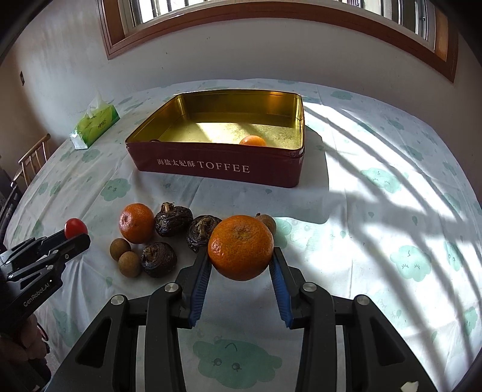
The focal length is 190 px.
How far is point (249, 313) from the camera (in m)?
0.129
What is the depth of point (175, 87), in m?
0.483
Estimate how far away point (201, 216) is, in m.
0.166
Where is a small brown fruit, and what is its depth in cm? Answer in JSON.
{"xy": [119, 245], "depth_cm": 15.1}
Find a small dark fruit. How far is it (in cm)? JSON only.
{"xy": [173, 219], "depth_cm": 15.4}
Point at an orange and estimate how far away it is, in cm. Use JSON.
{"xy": [240, 247], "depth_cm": 10.0}
